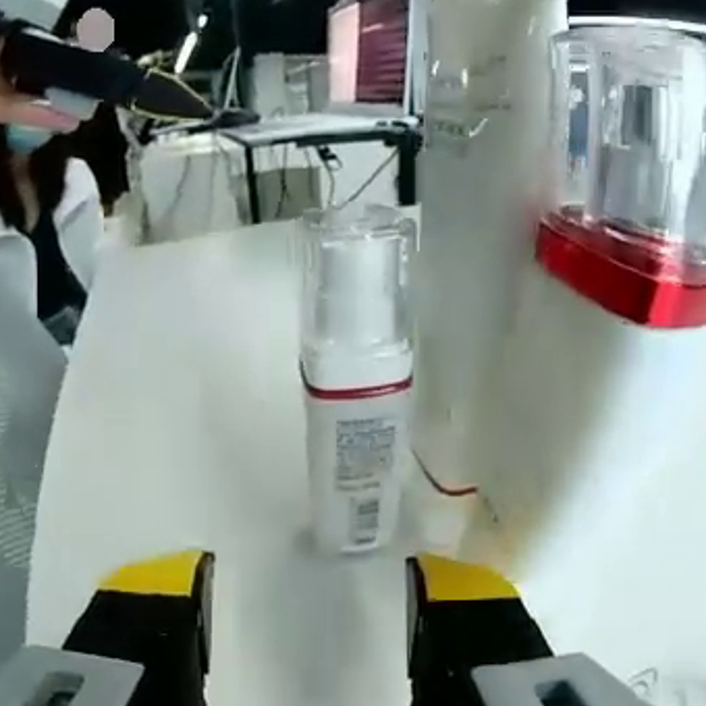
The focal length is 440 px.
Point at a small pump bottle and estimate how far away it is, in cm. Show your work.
Pixel: (356, 383)
Opposite edges: (301, 378), (411, 379)
Size in pixels = √((411 - 301)² + (379 - 378)²) = 110 px
True size ≈ 2.9 cm
Depth = focal length · true size / size in pixels = 440 · 2.9 / 110 = 11.6 cm
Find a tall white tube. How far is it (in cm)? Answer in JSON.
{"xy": [478, 231], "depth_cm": 10.0}
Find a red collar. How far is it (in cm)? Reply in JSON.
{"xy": [638, 277], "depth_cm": 5.6}
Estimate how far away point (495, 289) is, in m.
0.099
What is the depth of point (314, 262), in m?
0.104
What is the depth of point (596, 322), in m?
0.065
